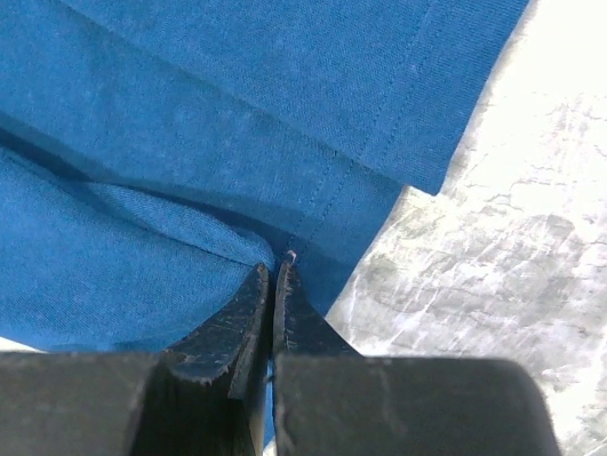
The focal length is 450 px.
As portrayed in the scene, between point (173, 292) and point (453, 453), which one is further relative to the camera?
point (173, 292)

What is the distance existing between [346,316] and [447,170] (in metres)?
0.065

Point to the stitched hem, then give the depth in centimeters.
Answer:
(374, 166), 14.7 centimeters

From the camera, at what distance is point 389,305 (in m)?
0.168

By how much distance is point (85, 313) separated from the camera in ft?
0.608

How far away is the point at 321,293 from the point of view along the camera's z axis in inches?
6.62

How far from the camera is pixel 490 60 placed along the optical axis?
0.133 m

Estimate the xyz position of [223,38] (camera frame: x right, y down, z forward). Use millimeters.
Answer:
(-26, -61, 142)

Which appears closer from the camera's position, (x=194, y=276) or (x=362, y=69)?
(x=362, y=69)

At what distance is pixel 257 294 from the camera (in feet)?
0.372

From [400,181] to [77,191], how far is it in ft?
0.399

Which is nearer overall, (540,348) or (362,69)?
(362,69)

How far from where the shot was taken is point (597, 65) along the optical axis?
0.434 ft

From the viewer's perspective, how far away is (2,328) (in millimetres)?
191

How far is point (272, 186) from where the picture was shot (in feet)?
0.521

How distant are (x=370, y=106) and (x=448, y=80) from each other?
2.4 centimetres

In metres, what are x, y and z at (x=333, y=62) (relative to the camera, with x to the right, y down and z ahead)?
(0.009, -0.052, 0.140)

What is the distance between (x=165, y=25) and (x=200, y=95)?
0.080 feet
